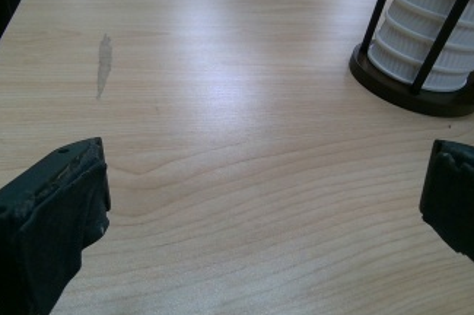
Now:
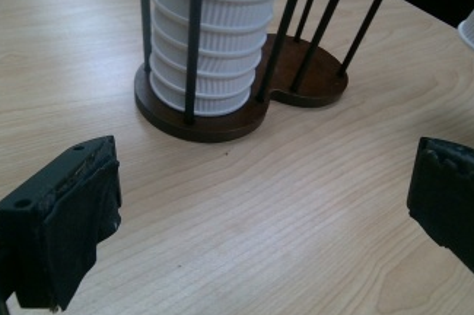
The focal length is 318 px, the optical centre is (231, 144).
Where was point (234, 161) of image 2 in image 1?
[458, 133]
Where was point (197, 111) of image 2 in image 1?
[422, 84]
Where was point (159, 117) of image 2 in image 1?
[385, 84]
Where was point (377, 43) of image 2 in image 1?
out of view
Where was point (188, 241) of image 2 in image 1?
hidden
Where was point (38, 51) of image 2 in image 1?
[263, 30]
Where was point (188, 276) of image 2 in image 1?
hidden
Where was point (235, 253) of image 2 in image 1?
out of view
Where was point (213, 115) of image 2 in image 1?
[435, 91]
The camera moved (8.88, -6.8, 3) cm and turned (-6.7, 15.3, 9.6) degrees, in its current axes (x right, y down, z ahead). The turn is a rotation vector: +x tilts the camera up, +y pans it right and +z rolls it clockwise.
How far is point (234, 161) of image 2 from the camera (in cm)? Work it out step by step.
In image 1: (458, 133)
Lens distortion: small
With the camera's turn undone = (458, 133) rotated by (6.7, -15.3, -9.6) degrees = (344, 72)
Parallax in x = 344 - 234 = 110 px
Pixels from centre = 344 - 231 = 113 px
Depth = (focal length * move right - pixels from centre * move ahead) / parallax = (318 * 8.88 - 113 * 3) / 110 = (2823.84 - 339) / 110 = 2484.84 / 110 = 22.6 cm
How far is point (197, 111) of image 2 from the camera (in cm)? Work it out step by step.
In image 1: (422, 84)
Lens distortion: small
With the camera's turn undone = (422, 84) rotated by (6.7, -15.3, -9.6) degrees = (311, 31)
Parallax in x = 311 - 197 = 114 px
Pixels from centre = 311 - 231 = 80 px
Depth = (focal length * move right - pixels from centre * move ahead) / parallax = (318 * 8.88 - 80 * 3) / 114 = (2823.84 - 240) / 114 = 2583.84 / 114 = 22.7 cm
